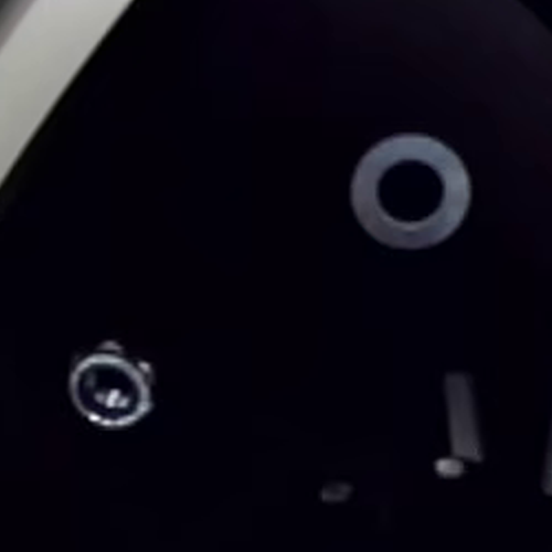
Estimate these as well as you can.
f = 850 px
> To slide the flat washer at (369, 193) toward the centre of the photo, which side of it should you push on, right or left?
Right
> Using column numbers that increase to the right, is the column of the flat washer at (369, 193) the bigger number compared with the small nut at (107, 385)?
Yes
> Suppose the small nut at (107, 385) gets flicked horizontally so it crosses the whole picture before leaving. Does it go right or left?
Right
